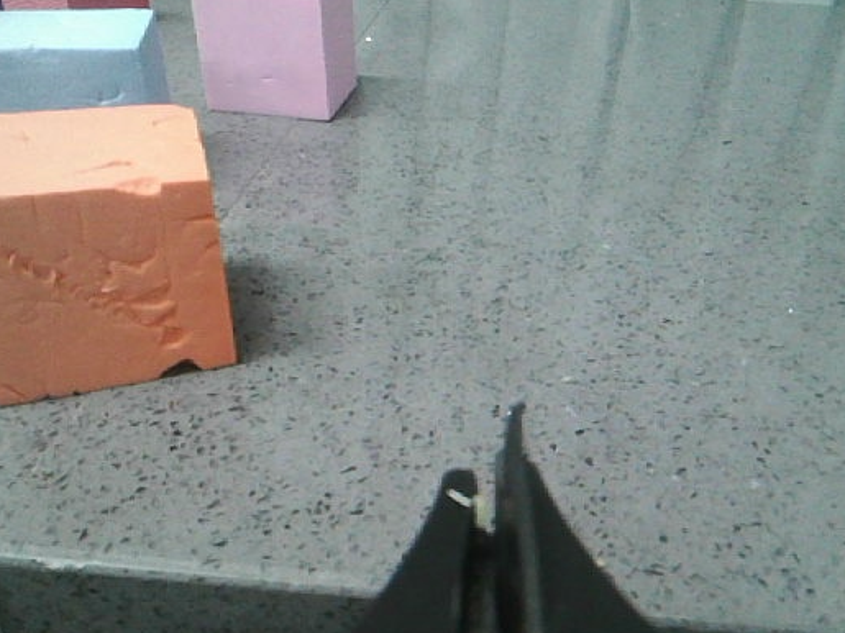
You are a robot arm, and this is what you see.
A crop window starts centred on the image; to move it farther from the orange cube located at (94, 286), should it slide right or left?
right
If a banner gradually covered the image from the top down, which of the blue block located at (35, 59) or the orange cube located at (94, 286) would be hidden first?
the blue block
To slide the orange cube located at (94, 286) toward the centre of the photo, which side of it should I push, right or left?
left
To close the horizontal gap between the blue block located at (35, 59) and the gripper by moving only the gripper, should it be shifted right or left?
left
